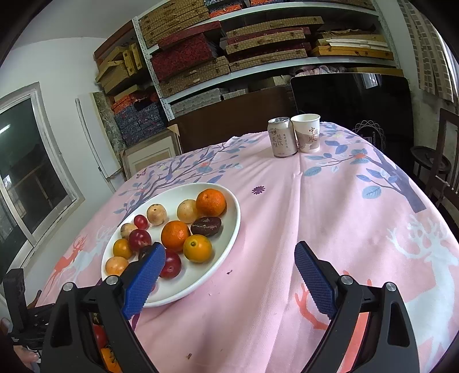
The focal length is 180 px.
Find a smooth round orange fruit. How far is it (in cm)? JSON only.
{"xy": [211, 202], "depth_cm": 26.5}
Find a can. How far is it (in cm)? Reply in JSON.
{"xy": [281, 131], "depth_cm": 37.8}
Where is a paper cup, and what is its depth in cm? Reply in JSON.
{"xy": [306, 124], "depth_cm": 34.3}
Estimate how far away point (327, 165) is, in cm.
31.1
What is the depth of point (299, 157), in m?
0.383
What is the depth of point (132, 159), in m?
1.366
